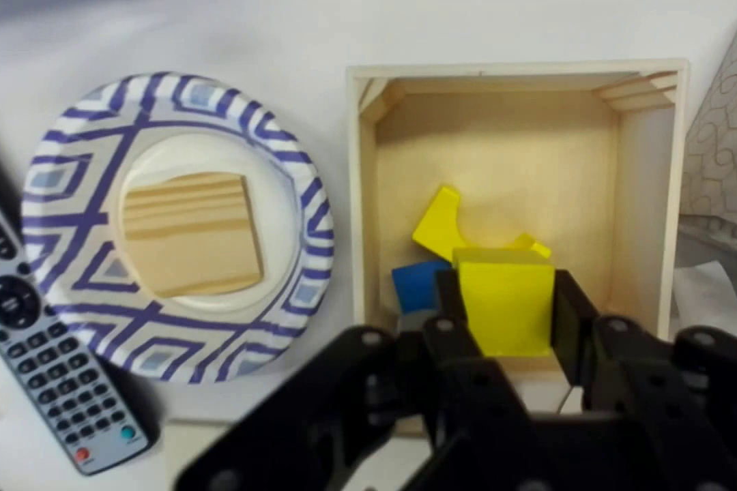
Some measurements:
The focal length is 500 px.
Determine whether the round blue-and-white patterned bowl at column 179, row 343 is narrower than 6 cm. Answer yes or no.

No.

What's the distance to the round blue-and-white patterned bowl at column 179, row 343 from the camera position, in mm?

259 mm.

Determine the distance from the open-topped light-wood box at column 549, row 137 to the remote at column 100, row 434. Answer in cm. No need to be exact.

29 cm.

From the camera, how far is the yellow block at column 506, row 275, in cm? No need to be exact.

15 cm.

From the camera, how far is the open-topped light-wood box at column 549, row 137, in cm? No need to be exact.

25 cm.

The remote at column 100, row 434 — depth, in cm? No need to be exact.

27 cm.

